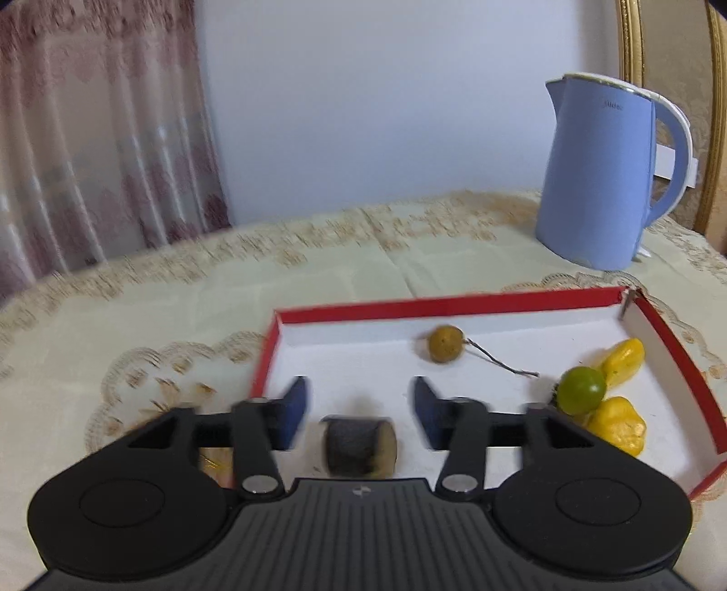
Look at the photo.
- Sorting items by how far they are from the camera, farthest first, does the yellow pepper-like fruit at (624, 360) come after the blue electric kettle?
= yes
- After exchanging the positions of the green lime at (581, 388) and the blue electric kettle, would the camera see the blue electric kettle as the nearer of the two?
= yes
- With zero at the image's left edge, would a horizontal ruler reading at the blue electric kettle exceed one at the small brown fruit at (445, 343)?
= yes
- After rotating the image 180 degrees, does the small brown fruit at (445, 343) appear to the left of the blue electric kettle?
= no
